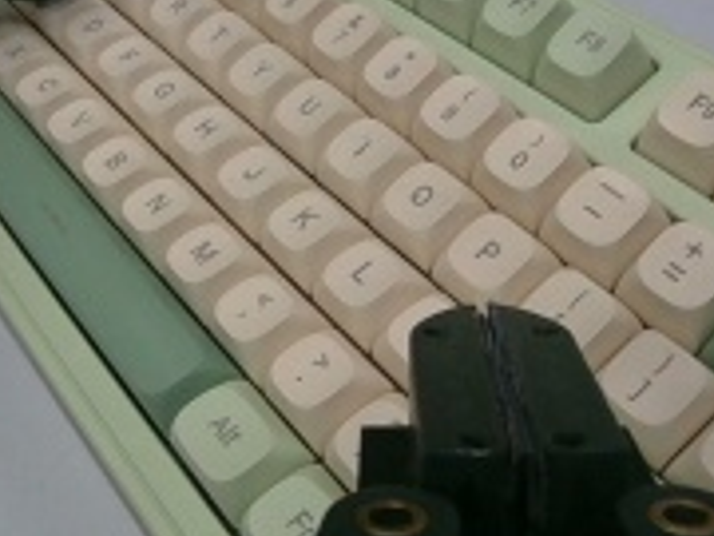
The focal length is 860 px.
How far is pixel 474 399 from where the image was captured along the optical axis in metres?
0.09

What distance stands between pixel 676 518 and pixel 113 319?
0.407 ft

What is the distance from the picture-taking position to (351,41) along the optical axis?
19.0 cm

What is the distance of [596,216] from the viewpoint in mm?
148

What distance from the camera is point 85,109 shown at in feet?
0.67

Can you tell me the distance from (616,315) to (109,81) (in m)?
0.14

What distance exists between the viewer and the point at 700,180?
153mm

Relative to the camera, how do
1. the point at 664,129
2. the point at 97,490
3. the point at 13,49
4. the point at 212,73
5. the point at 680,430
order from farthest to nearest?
the point at 13,49 → the point at 212,73 → the point at 97,490 → the point at 664,129 → the point at 680,430

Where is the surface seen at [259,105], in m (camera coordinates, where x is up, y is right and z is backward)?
(0.035, -0.021, -0.192)

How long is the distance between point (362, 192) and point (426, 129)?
0.02m

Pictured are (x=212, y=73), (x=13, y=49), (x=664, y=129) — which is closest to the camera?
(x=664, y=129)

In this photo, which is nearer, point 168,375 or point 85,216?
point 168,375

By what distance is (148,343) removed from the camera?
162 millimetres

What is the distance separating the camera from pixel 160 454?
0.15 m

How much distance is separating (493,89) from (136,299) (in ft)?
0.26

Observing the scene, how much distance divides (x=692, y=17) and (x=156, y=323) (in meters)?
0.15

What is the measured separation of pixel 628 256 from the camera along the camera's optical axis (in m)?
0.14

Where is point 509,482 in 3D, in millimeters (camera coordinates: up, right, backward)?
(-19, 14, -75)

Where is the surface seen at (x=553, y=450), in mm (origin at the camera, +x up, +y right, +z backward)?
(-16, 17, -73)

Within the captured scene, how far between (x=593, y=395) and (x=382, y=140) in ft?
0.33

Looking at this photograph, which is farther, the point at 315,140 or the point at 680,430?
the point at 315,140

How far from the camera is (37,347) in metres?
0.18

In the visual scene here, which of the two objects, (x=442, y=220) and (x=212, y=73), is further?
(x=212, y=73)
